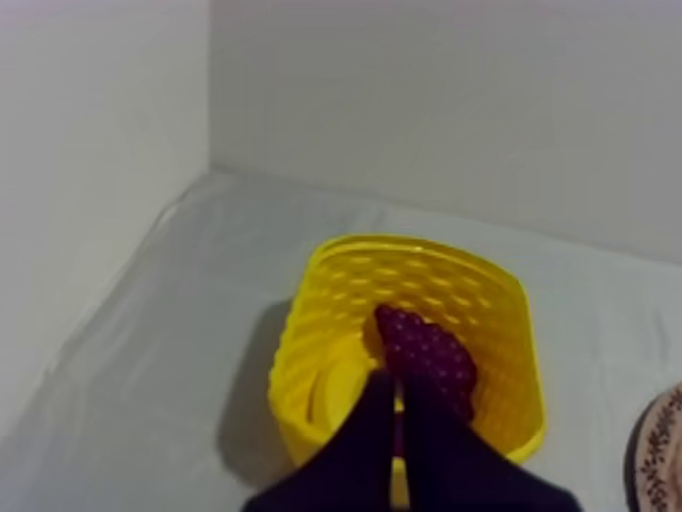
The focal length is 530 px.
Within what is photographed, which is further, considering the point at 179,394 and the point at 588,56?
the point at 588,56

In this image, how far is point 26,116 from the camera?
1.247 ft

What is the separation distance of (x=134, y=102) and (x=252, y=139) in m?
0.23

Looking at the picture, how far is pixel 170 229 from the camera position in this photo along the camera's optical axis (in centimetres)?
66.1

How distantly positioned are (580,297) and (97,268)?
572 millimetres

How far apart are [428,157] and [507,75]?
15.6cm

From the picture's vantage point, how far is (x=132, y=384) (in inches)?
18.34

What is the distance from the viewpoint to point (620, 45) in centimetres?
54.7

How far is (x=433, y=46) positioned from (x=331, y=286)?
341 mm

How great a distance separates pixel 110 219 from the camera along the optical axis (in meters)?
0.55

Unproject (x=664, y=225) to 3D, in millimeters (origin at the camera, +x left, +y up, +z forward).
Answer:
(-461, 45, 650)

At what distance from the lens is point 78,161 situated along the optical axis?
47.0cm

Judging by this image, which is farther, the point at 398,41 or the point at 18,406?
the point at 398,41

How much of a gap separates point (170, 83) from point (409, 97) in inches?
12.06

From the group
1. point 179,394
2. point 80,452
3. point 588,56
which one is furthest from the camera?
point 588,56

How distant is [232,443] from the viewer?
425 millimetres

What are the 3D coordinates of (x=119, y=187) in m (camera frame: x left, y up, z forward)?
(0.252, 0.077, 0.555)

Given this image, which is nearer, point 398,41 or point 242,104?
point 398,41

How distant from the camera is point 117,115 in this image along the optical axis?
52.0 centimetres

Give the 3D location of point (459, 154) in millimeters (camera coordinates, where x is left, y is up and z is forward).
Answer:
(-157, 136, 684)

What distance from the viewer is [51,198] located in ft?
1.45

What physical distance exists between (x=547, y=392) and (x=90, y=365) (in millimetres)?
461

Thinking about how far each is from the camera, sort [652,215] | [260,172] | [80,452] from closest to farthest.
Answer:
[80,452]
[652,215]
[260,172]
